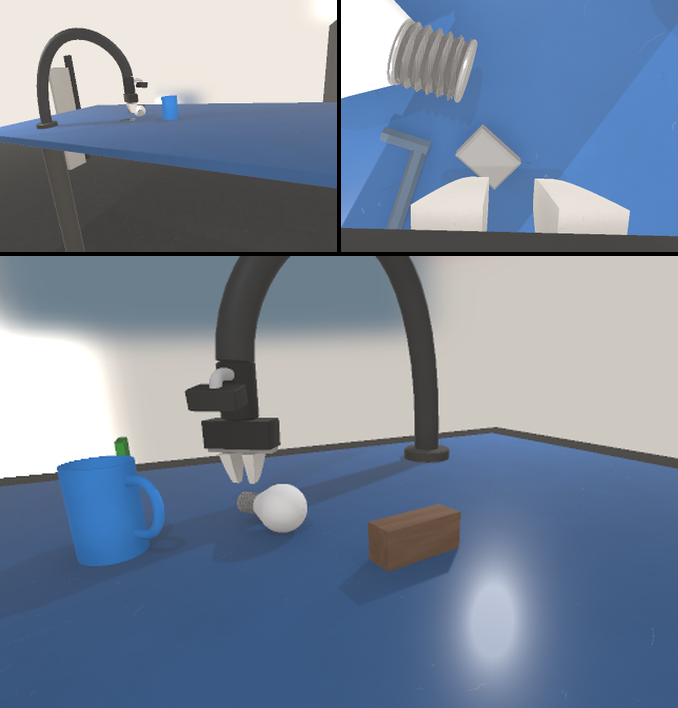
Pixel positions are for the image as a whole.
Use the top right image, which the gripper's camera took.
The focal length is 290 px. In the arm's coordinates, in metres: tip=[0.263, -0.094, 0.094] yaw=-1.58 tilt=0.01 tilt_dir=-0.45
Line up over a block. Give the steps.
Block: pixel (488, 156)
Where the gripper would land: (508, 158)
Error right in the image ≈ -0.010 m
Error up in the image ≈ 0.001 m
Image right, in the arm's axes = (cos(yaw), sin(yaw)) = (cos(-1.58), sin(-1.58)) = (-0.009, -1.000)
Image up, in the arm's axes = (-sin(yaw), cos(yaw)) = (1.000, -0.009)
Move = error right × image right + error up × image up = -0.010 × (-0.009, -1.000) + 0.001 × (1.000, -0.009) = (0.001, 0.010) m
New position = tip + move = (0.263, -0.094) + (0.001, 0.010) = (0.264, -0.084) m
Distance to move = √(0.001² + 0.010²) = 0.010 m
Lined up already (within 0.02 m)? 0.010 < 0.02, so yes
